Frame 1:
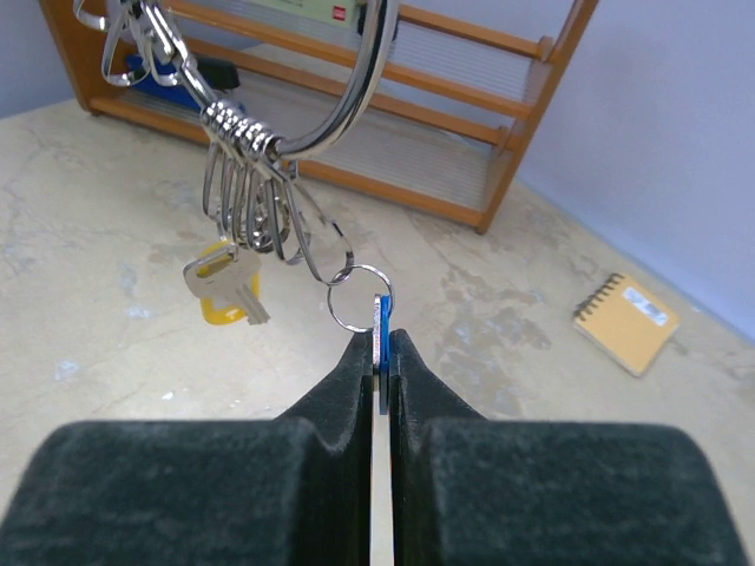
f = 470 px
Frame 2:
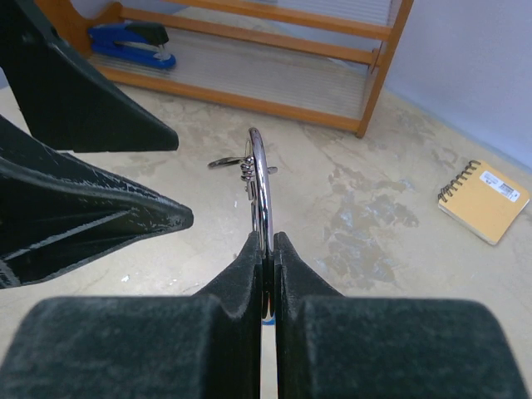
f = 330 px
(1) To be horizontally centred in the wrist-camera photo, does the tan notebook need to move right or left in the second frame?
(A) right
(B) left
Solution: B
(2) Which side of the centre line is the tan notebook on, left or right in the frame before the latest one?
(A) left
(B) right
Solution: B
